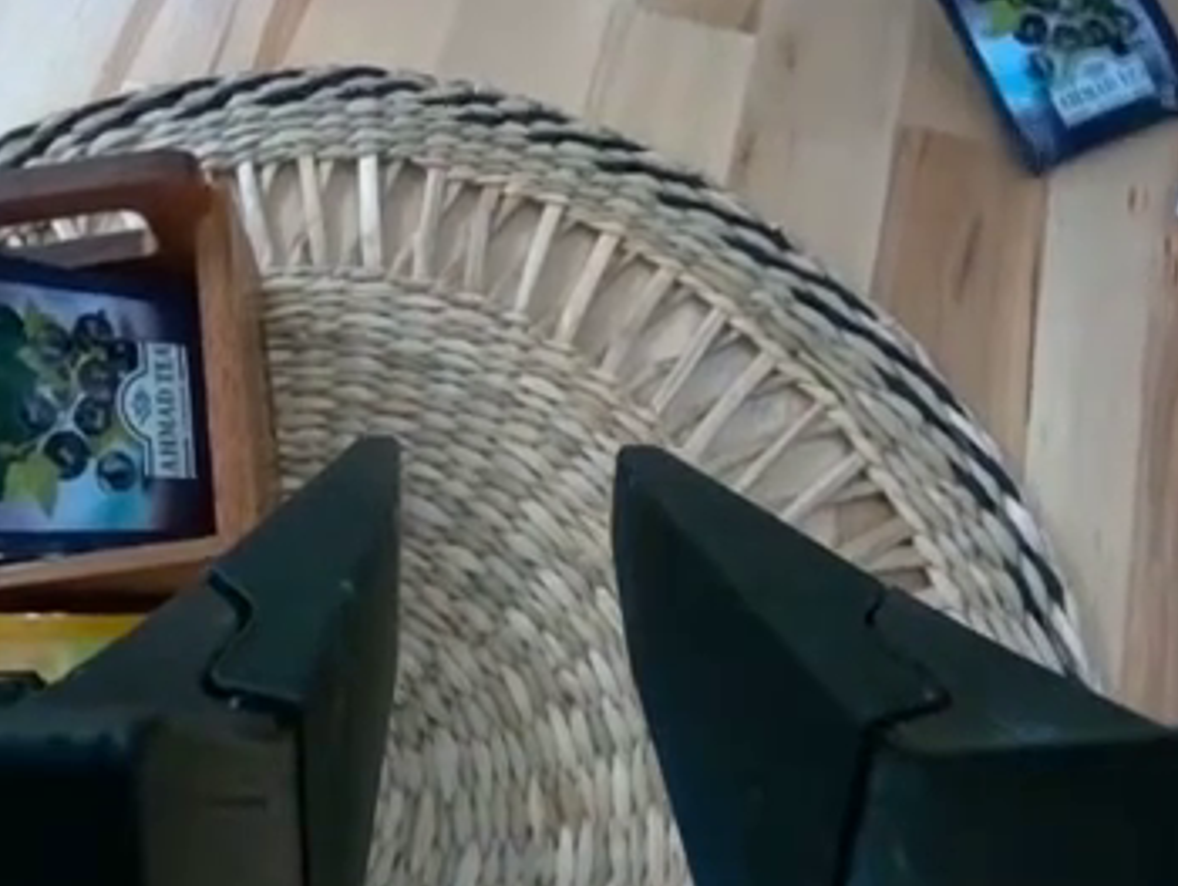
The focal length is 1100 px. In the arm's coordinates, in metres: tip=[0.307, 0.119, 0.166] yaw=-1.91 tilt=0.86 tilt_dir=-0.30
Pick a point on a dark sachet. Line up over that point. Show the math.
Dark sachet: at (25, 399)
Spot straight below the gripper: (510, 730)
Gap right in the picture ≈ -0.100 m
Gap up in the picture ≈ 0.059 m
Picture right, in the arm's axes = (cos(yaw), sin(yaw)) = (cos(-1.91), sin(-1.91)) = (-0.333, -0.943)
Picture up, in the arm's axes = (-sin(yaw), cos(yaw)) = (0.943, -0.333)
Move = gap right * picture right + gap up * picture up = -0.100 * (-0.333, -0.943) + 0.059 * (0.943, -0.333) = (0.089, 0.075) m
Goal = tip + move = (0.307, 0.119) + (0.089, 0.075) = (0.396, 0.194) m
Distance to move = sqrt(0.089^2 + 0.075^2) = 0.116 m
Lined up already (within 0.02 m)? 0.116 >= 0.02, so no
